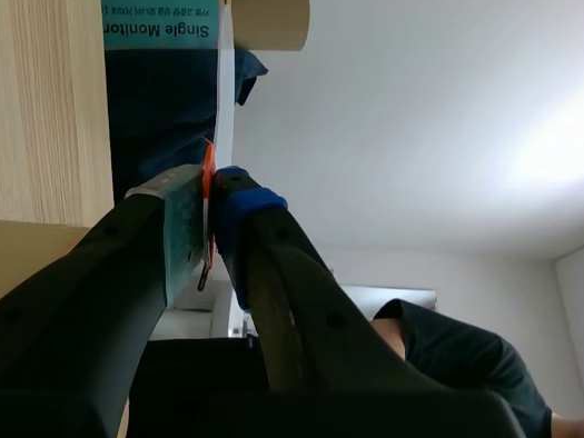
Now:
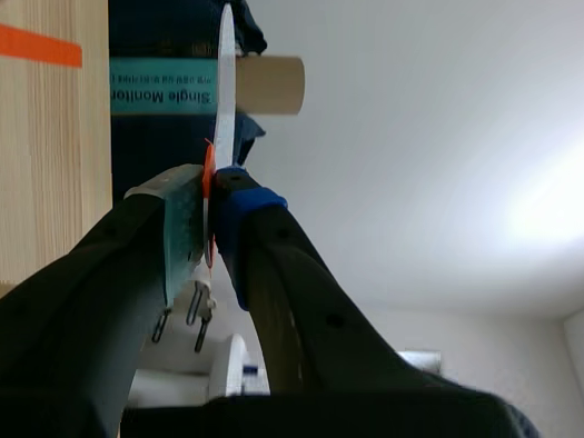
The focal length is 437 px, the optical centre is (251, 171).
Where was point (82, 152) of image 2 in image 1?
[76, 89]
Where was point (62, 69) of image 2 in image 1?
out of view
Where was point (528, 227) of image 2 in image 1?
[530, 170]
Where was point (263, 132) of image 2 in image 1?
[265, 70]
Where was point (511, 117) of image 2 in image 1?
[521, 56]
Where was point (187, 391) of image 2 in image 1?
[190, 326]
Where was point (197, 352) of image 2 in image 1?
[200, 291]
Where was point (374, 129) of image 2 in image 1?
[379, 69]
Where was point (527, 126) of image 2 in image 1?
[538, 66]
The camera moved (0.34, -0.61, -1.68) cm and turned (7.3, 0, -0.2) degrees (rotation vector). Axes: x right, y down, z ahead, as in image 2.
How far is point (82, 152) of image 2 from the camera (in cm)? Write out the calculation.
In image 1: (76, 89)
Lens distortion: small
Corrected for the turn = (76, 89) rotated by (-7.3, 0, 0.2) degrees = (79, 145)
Disparity in y = 145 - 152 = -7 px, too small to triangulate
Depth by eye ≈ 39.6 cm
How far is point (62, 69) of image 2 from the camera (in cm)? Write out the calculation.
In image 1: out of view, so can't triangulate
Depth by eye ≈ 35.3 cm
